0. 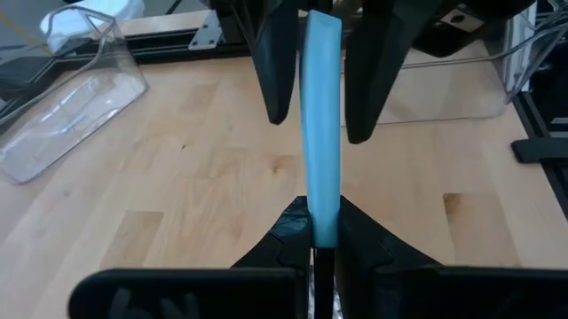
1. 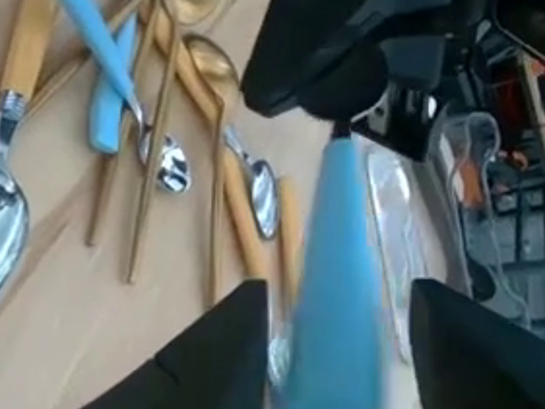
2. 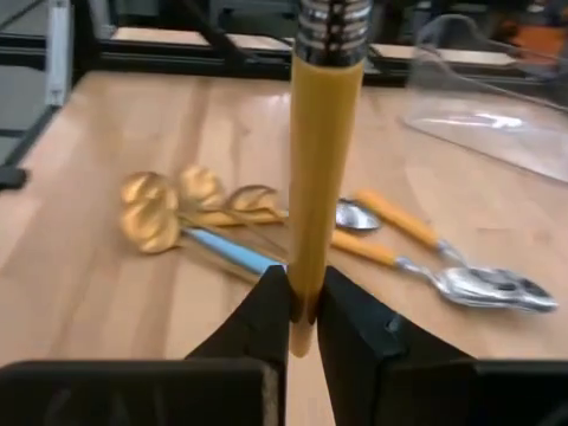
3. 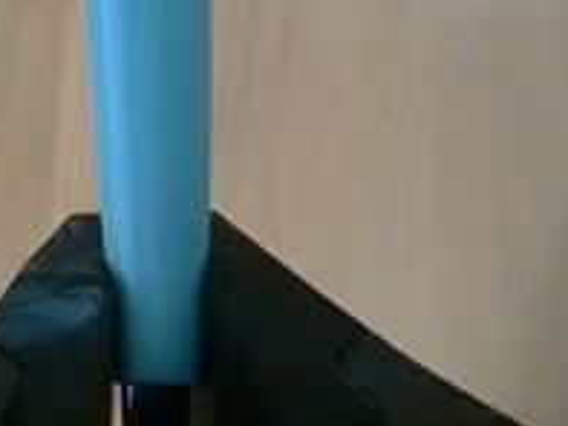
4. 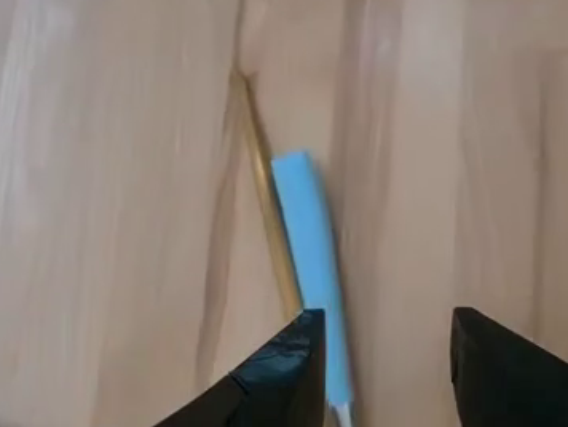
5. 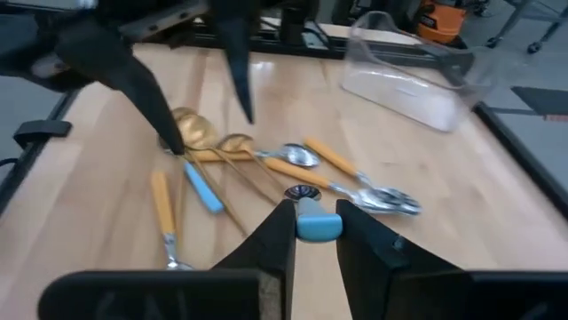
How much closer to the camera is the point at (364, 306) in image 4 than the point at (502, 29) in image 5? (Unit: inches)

119.3in

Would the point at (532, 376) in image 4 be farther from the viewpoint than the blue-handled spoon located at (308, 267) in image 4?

no

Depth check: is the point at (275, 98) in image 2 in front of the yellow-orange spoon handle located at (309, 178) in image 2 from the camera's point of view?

no

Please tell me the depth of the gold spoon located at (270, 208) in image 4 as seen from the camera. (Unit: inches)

about 7.6in

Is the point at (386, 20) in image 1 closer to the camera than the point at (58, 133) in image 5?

yes

